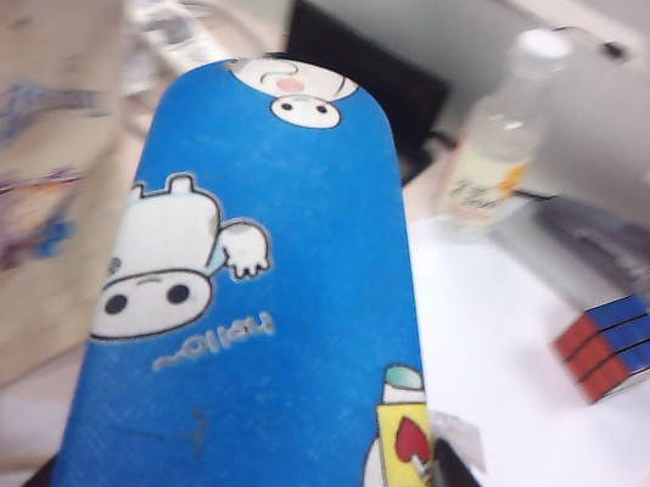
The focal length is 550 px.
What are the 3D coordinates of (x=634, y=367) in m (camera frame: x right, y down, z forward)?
(0.236, 0.094, 0.434)

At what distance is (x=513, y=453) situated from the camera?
0.43 meters

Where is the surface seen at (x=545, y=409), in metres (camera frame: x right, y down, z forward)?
(0.179, 0.135, 0.462)

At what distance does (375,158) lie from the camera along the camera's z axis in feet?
0.35

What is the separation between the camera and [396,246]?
0.10 meters

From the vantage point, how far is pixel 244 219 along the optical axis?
0.09 m

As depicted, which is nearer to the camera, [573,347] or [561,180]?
[573,347]

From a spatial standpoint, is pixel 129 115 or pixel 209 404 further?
pixel 129 115

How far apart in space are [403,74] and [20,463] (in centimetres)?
49.2

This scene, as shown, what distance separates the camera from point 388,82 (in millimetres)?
611

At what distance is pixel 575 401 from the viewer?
1.543 feet

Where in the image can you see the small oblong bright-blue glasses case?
(255, 339)

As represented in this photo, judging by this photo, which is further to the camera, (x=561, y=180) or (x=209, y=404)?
(x=561, y=180)

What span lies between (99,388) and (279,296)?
0.03m

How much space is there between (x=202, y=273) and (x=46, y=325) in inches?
15.41

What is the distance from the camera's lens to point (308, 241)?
0.299 feet

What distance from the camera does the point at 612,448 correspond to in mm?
449

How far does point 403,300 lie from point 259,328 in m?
0.03
